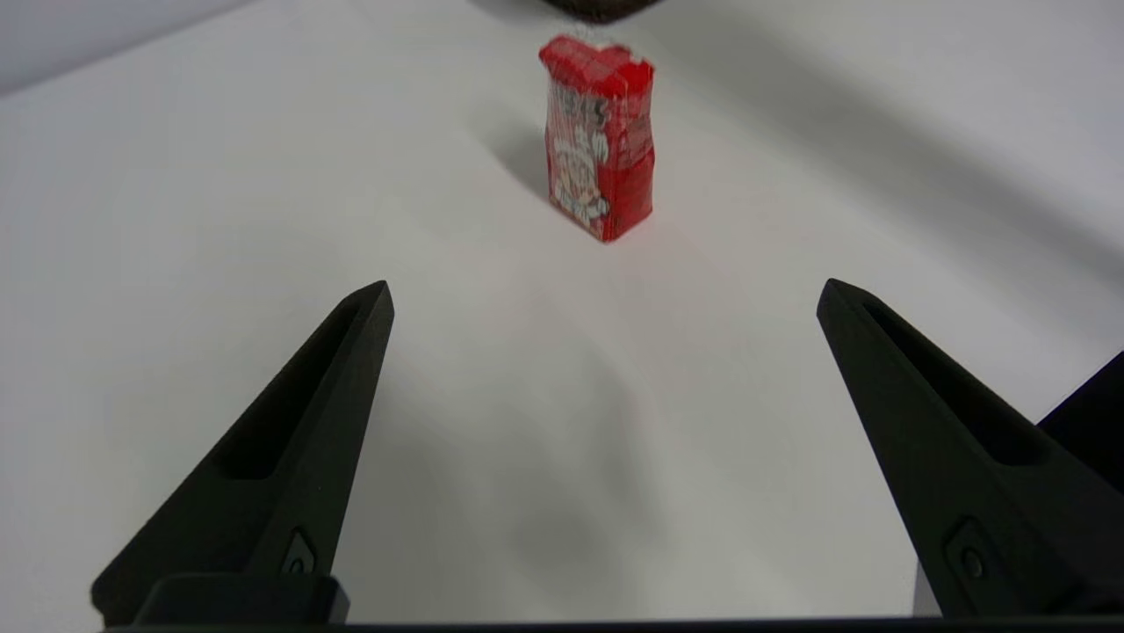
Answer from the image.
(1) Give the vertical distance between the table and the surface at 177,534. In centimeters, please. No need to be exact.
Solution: Its height is 16 cm.
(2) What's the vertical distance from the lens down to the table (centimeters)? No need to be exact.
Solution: It's 22 cm up.
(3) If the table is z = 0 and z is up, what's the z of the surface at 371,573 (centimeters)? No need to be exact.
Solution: It's 0 cm up.
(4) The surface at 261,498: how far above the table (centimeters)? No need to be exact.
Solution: Its height is 15 cm.
